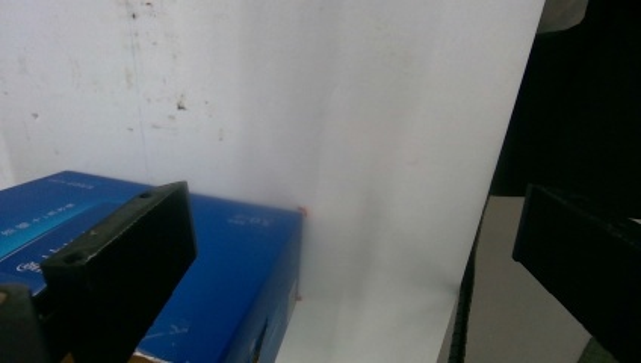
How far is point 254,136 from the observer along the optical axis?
0.898ft

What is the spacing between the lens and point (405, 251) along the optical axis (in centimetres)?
28.6

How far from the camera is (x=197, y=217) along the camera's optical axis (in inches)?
10.43

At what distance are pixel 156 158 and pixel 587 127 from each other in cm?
42.6

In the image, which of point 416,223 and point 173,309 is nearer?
point 173,309

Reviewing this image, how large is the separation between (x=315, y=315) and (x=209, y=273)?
159mm

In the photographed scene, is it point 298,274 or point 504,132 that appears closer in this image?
point 504,132

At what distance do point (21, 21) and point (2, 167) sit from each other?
156mm

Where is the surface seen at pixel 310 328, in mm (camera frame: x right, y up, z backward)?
(-10, -151, -336)

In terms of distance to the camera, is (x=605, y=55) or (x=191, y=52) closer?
(x=191, y=52)

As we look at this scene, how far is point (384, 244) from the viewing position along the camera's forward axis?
287mm

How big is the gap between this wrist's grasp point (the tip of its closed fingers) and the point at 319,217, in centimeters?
17.7

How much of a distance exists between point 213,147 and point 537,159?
0.335 metres

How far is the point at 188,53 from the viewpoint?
0.260 m

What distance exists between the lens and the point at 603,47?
0.327 metres

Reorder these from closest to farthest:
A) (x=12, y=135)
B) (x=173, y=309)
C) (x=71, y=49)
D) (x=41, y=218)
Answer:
(x=173, y=309), (x=41, y=218), (x=71, y=49), (x=12, y=135)

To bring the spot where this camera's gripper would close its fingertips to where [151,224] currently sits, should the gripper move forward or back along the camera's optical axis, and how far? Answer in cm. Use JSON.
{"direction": "back", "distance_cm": 3.4}

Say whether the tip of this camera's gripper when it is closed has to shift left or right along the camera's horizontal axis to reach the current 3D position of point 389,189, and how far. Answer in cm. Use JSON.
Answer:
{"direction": "right", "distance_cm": 4.6}

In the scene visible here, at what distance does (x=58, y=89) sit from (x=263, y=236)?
0.235m

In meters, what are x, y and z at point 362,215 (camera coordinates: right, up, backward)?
(0.035, -0.029, -0.281)

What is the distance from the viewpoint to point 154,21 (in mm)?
256

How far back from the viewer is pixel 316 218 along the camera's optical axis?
0.290 m

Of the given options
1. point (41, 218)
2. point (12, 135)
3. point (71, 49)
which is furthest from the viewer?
point (12, 135)

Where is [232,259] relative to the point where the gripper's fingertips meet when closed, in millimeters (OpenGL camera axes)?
(-69, -44, -106)

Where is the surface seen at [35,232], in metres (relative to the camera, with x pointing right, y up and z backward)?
(-0.192, -0.034, -0.219)

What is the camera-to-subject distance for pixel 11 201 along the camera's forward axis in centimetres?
25.4

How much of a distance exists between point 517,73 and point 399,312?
0.735 feet
